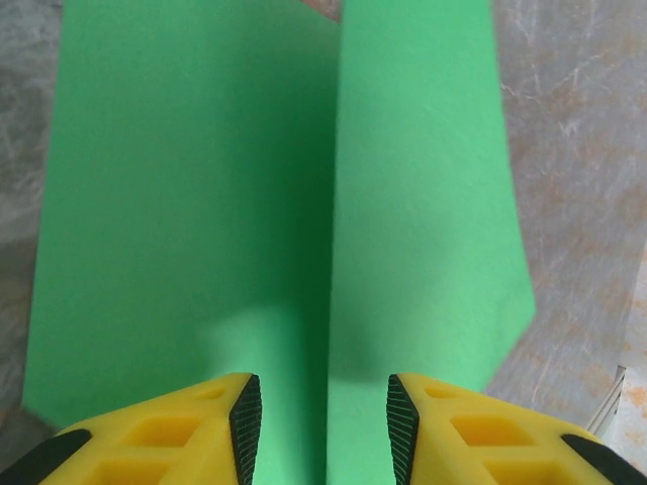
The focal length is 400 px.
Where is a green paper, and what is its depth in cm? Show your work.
Position in the image: (183, 275)
Opposite edges: (41, 235), (329, 244)
Span in pixels = sqrt((329 - 41)^2 + (244 - 235)^2) = 288 px
Physical span ≈ 7.0 cm
Depth = focal length * physical span / span in pixels = 400 * 7.0 / 288 = 9.7 cm
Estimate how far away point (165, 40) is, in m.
0.078
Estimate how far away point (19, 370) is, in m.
0.072
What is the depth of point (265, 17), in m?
0.091
